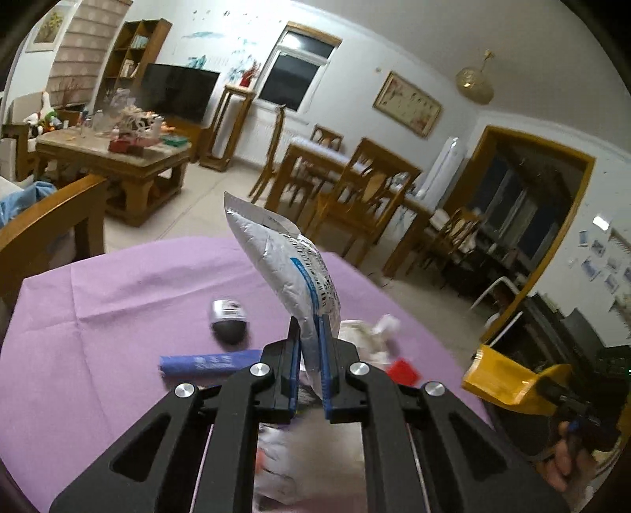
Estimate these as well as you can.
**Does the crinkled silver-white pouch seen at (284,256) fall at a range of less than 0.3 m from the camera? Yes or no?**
Yes

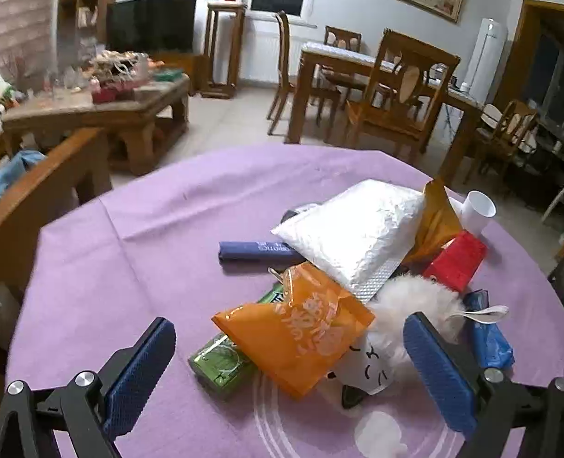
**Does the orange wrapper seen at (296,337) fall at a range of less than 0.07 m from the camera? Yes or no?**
No

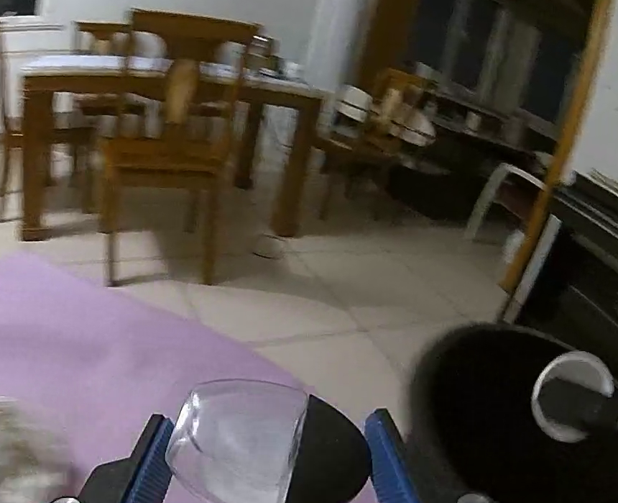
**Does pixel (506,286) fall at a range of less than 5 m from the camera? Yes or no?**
Yes

